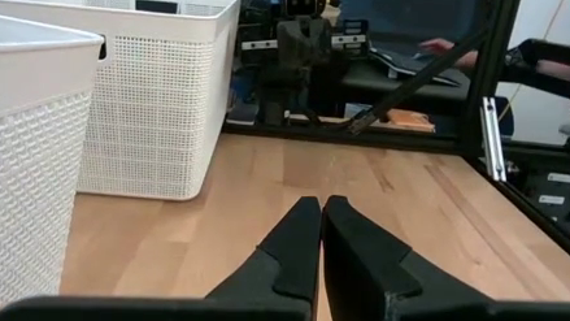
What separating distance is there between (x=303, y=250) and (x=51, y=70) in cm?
14.0

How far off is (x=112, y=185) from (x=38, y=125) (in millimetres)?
345

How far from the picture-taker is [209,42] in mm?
415

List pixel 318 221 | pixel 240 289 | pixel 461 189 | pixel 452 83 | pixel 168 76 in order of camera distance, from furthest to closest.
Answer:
pixel 452 83 → pixel 461 189 → pixel 168 76 → pixel 318 221 → pixel 240 289

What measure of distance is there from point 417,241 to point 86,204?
0.38m

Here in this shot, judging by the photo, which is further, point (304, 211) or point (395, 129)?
point (395, 129)

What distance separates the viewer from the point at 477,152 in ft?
2.52

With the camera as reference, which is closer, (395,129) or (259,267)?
(259,267)

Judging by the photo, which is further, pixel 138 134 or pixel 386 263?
pixel 138 134

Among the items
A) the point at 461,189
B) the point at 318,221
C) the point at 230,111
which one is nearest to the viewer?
the point at 318,221

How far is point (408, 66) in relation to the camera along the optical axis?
3.662ft

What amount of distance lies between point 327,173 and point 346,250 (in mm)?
563

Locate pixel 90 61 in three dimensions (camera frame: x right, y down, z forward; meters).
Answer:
(-0.090, -0.046, 0.189)

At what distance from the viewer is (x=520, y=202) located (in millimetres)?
620

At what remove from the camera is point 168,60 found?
16.39 inches

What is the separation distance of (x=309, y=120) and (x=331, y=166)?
0.623ft

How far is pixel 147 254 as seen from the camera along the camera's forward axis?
0.41 m

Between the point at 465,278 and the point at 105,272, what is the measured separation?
34.3 centimetres

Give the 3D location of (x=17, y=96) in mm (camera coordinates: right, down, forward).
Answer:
(-98, -23, 149)

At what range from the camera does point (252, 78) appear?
29.24 inches

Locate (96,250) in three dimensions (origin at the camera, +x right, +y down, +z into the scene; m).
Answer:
(-0.183, 0.087, 0.403)

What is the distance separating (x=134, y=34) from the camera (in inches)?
15.81

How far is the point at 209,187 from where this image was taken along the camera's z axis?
550mm
